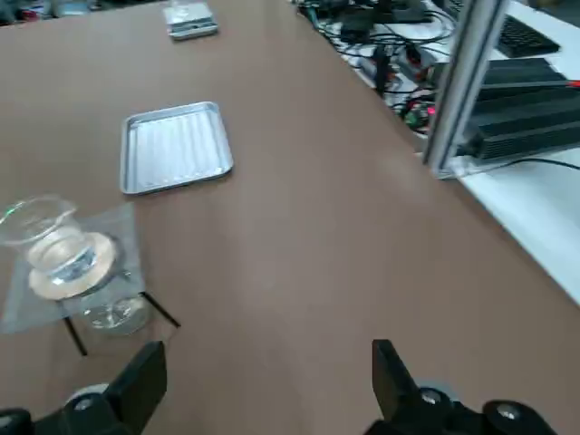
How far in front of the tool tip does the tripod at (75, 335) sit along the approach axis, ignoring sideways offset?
0.242 metres
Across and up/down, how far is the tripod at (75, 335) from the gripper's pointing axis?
Left by 0.246 metres; down by 0.112 metres
